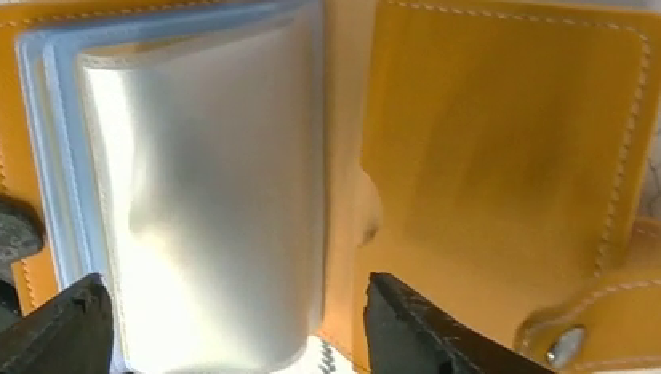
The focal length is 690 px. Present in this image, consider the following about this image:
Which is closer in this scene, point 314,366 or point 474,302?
point 474,302

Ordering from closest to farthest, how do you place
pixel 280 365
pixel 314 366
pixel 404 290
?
pixel 404 290
pixel 280 365
pixel 314 366

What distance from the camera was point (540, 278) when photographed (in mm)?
152

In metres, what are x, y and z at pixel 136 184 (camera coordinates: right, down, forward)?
(-0.042, 0.000, 0.144)

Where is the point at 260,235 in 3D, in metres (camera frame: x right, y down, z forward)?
(-0.017, 0.011, 0.159)

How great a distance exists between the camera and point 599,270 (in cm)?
14.4

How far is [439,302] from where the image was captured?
16.6 cm

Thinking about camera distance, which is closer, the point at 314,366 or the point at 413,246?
the point at 413,246

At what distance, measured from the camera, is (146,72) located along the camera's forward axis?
0.439ft

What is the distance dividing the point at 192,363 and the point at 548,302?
0.084 m

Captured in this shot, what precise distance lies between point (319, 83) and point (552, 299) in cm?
6.9

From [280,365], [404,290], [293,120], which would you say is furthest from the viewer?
[280,365]

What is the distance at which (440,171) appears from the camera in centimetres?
15.5

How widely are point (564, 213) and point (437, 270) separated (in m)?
0.032

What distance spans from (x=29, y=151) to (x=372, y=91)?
78 mm

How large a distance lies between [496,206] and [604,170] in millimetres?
22

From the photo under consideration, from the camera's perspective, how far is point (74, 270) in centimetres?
16.2

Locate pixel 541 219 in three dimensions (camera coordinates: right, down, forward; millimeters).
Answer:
(42, 7, 148)

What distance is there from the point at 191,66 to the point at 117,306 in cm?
6.6

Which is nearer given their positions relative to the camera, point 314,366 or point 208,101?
point 208,101

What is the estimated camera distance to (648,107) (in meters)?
0.132

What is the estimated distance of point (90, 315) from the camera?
4.81 inches

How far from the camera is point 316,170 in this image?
16.8 centimetres
